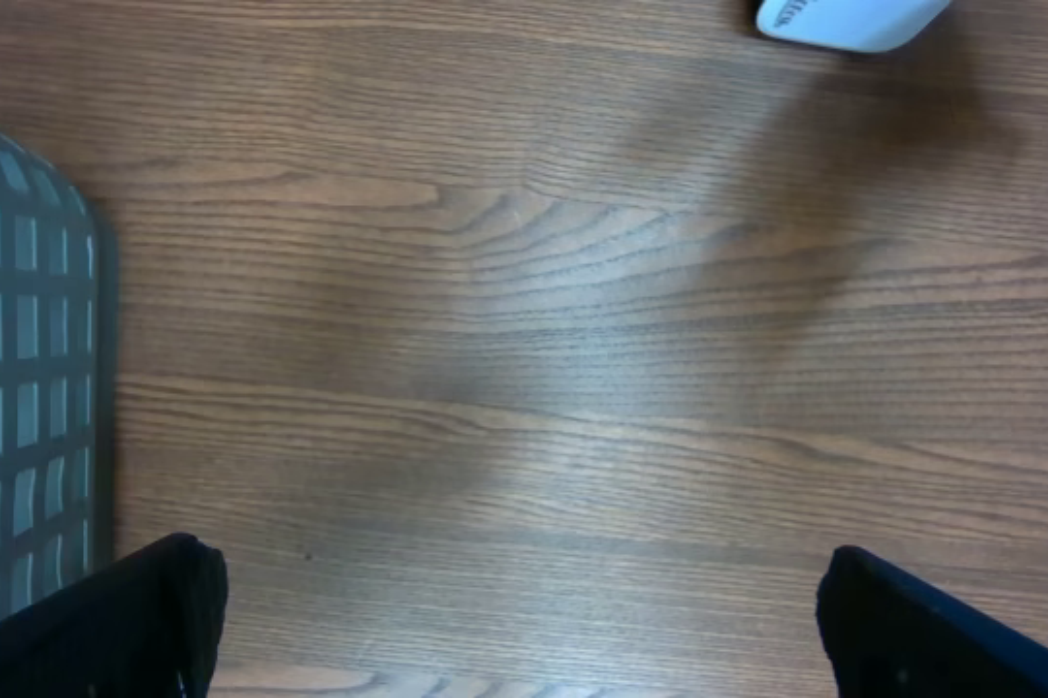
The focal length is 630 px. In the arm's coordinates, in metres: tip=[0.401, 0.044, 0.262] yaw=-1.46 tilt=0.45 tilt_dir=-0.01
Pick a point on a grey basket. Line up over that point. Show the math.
Grey basket: pixel (2, 241)
Going straight down, the gripper lands at: (489, 404)
Error right in the picture ~ -0.187 m
Error up in the picture ~ 0.072 m
Picture right, in the arm's axes = (cos(yaw), sin(yaw)) = (cos(-1.46), sin(-1.46)) = (0.111, -0.994)
Picture up, in the arm's axes = (-sin(yaw), cos(yaw)) = (0.994, 0.111)
Move = error right * picture right + error up * picture up = -0.187 * (0.111, -0.994) + 0.072 * (0.994, 0.111) = (0.051, 0.194) m
Target = tip + move = (0.401, 0.044) + (0.051, 0.194) = (0.452, 0.238) m
Distance to move = sqrt(0.051**2 + 0.194**2) = 0.201 m
Lined up already (within 0.02 m)? 0.201 >= 0.02, so no
